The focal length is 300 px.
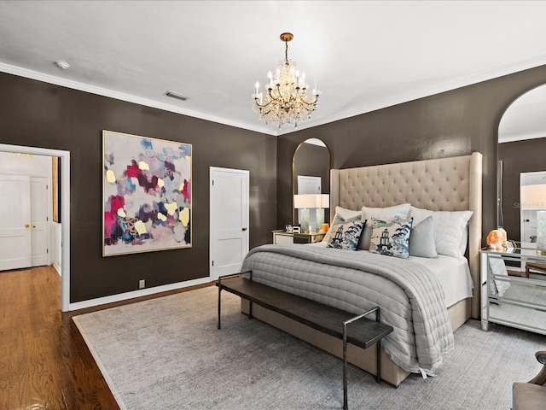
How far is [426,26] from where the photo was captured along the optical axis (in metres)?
2.57

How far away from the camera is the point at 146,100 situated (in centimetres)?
434

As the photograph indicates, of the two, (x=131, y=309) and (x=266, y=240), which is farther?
(x=266, y=240)

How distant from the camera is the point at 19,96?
3.40m

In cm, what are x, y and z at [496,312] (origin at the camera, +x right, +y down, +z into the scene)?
(231, 111, 307)

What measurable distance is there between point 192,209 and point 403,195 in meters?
3.24

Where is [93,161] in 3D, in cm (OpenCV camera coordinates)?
(-238, -57, 393)

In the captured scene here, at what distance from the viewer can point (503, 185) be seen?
3.39 metres

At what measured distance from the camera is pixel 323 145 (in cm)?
532

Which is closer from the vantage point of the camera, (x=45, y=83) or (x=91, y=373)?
(x=91, y=373)

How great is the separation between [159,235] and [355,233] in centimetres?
286

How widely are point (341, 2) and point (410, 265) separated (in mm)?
2148

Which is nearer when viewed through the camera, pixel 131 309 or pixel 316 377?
pixel 316 377

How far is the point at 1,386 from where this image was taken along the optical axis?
7.14ft

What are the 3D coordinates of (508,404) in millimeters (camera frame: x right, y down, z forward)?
(1523, 1291, 1920)

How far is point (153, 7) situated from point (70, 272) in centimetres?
323

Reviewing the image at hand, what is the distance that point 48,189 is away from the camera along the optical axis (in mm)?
6371

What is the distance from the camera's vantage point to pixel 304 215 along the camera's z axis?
5.18 metres

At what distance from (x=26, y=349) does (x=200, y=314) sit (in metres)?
1.61

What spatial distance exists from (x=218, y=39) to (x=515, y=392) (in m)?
3.23

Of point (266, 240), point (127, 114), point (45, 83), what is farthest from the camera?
point (266, 240)

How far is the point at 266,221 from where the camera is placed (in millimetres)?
6055

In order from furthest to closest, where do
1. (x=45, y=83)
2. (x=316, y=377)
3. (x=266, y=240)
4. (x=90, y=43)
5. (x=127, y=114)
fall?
(x=266, y=240) → (x=127, y=114) → (x=45, y=83) → (x=90, y=43) → (x=316, y=377)
